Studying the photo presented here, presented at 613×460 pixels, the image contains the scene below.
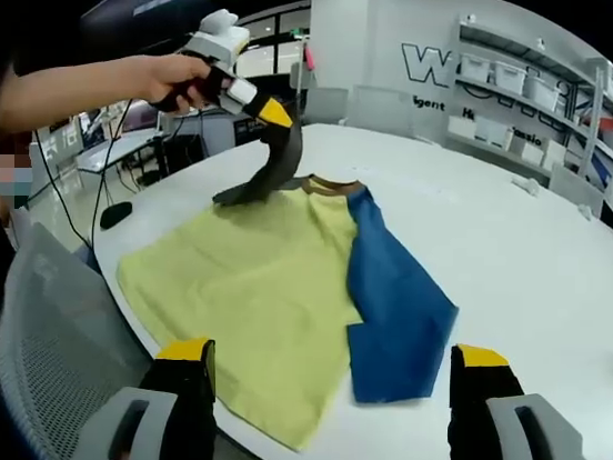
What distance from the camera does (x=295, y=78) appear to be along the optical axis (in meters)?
2.37

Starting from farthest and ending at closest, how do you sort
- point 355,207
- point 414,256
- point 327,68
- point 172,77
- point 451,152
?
point 327,68 > point 451,152 > point 355,207 > point 414,256 > point 172,77

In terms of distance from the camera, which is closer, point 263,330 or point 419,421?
point 419,421

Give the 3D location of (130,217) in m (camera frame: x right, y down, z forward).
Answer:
(-0.414, -0.033, 0.437)

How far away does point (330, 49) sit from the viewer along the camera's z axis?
210.3cm

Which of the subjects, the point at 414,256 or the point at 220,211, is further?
the point at 220,211

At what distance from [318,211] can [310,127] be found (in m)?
0.87

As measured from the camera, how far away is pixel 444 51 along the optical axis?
165.9cm

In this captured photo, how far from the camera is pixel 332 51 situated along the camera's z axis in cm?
210.8

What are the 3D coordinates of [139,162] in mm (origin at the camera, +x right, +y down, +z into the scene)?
(-2905, -1169, 3186)

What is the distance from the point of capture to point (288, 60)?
120.87 inches

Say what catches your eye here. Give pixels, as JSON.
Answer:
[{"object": "white table", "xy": [535, 260]}]

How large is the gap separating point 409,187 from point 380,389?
1.537 feet

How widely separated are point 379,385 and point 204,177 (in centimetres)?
61.1

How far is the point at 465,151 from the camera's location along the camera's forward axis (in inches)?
79.14

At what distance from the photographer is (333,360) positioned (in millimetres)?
196

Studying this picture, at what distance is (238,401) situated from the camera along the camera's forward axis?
0.16 metres

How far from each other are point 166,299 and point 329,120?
253.8cm
